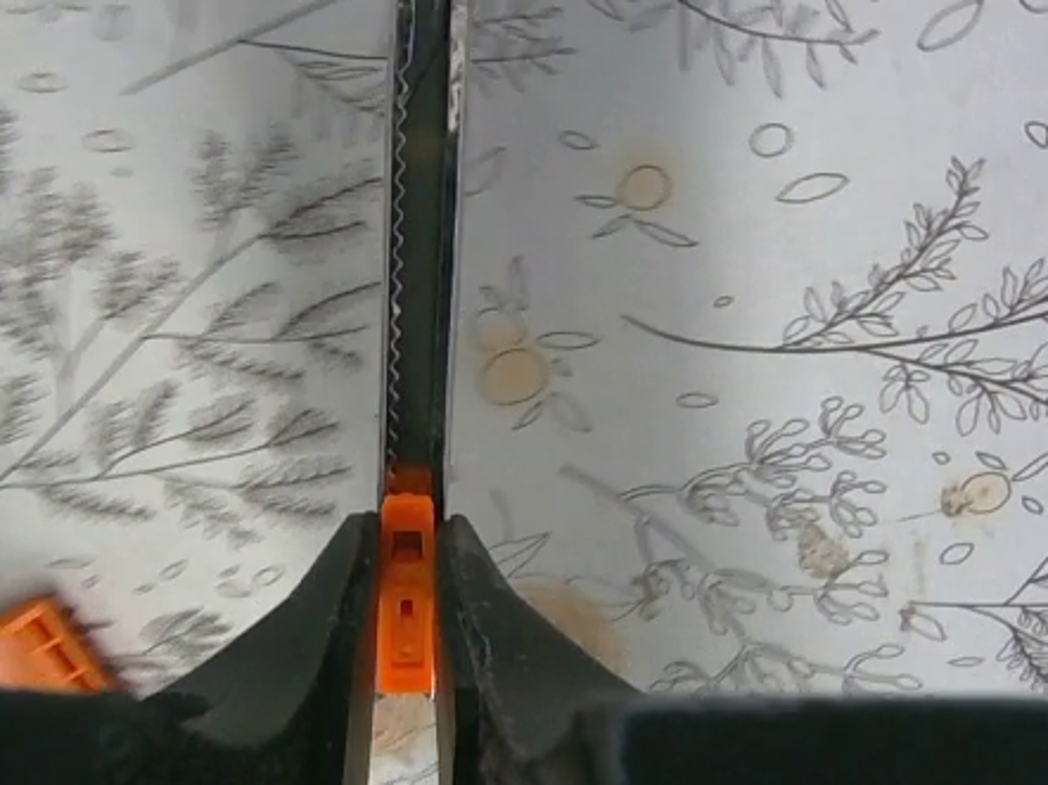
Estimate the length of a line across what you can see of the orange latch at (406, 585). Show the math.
Actual size: about 3.2 cm
Edges: (406, 470), (406, 691)
Size in the image = 691 - 470 = 221 px
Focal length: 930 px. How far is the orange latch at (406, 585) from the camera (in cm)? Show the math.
Depth = focal length * actual size / size in the image = 930 * 3.2 / 221 = 13.5 cm
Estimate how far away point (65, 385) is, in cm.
19.0
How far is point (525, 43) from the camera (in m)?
0.157
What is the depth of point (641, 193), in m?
0.164
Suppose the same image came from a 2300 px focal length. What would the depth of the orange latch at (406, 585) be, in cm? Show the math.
Depth = focal length * actual size / size in the image = 2300 * 3.2 / 221 = 33.3 cm
